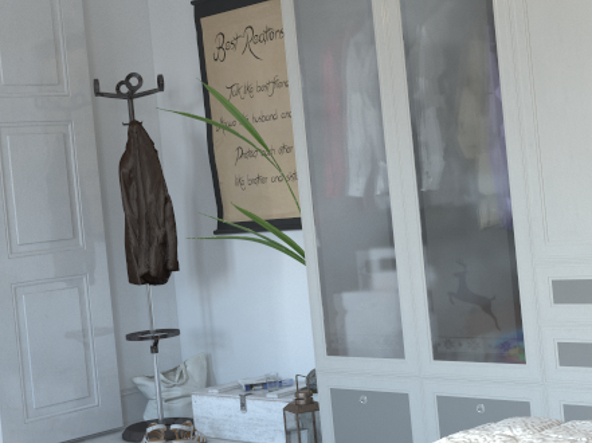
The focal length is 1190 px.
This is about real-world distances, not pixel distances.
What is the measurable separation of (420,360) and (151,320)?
180 cm

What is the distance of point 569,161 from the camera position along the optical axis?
360 cm

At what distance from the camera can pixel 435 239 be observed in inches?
269

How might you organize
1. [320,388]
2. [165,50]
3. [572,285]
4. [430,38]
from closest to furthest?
[572,285] → [320,388] → [165,50] → [430,38]

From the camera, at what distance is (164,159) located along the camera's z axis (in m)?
6.00

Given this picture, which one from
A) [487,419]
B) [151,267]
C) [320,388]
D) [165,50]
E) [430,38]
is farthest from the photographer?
[430,38]

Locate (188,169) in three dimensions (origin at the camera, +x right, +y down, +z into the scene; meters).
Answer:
(-0.53, -0.26, 5.88)

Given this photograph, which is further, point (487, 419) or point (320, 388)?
point (320, 388)

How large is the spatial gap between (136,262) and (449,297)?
1765mm

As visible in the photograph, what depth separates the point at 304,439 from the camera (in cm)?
453

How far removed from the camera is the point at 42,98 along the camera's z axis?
17.7ft

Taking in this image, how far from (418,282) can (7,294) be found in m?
2.07

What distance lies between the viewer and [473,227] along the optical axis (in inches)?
261

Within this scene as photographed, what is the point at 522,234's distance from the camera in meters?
3.72

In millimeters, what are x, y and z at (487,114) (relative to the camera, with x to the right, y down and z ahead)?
(1005, -561, 6306)

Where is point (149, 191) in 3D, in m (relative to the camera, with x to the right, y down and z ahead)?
(-0.66, -0.14, 5.34)

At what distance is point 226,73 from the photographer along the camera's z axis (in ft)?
18.3

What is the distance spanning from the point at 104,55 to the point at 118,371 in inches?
60.6

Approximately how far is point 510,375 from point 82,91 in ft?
8.77

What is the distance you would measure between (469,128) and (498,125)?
7.1 inches

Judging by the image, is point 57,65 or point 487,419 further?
point 57,65

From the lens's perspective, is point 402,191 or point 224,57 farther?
point 224,57

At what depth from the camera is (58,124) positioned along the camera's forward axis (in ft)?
17.9
